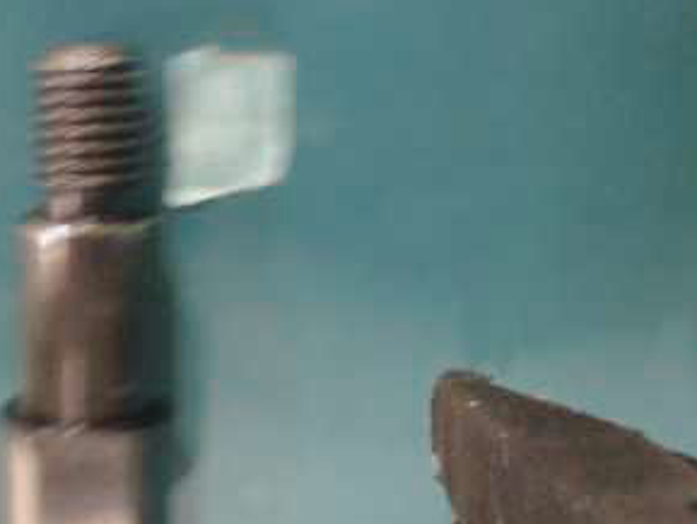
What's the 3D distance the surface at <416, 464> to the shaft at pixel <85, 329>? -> approx. 45 mm
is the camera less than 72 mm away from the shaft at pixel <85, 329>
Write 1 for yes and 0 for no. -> 0
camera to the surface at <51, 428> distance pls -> approx. 163 mm
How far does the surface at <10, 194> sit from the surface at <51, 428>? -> approx. 27 mm
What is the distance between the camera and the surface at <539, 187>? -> approx. 179 mm
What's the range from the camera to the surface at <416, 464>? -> approx. 185 mm
